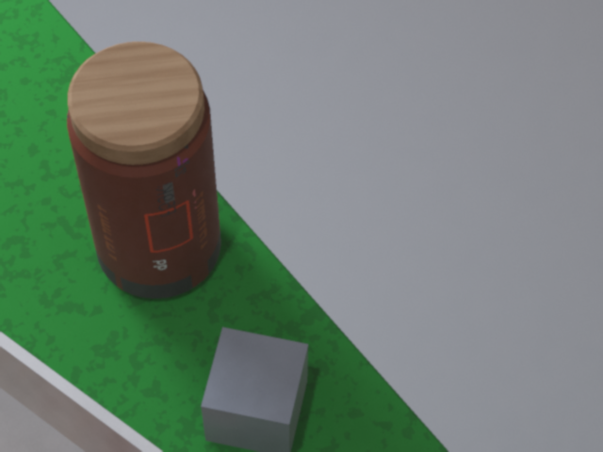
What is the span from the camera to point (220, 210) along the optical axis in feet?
2.687

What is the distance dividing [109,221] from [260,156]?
37.14 inches

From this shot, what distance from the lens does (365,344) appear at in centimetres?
154.0

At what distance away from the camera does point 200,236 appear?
0.750m

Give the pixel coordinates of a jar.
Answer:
[146, 167]

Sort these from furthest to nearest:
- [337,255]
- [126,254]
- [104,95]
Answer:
[337,255] > [126,254] > [104,95]

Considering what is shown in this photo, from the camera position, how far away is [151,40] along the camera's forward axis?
1744 millimetres

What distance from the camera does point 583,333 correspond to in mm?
1549

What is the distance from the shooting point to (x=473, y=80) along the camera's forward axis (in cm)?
171.8

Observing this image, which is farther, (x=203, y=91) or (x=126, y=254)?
(x=126, y=254)

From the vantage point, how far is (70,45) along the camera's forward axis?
0.878m

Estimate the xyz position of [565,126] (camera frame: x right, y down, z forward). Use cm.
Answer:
(30.9, -11.6, 168.5)

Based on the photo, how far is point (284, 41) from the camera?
1745 mm

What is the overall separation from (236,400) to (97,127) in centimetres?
15.2

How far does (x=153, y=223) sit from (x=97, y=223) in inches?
1.46

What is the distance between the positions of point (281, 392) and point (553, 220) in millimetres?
957

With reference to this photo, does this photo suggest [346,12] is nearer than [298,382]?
No

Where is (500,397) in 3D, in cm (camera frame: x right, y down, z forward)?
(20.9, 18.0, 151.0)
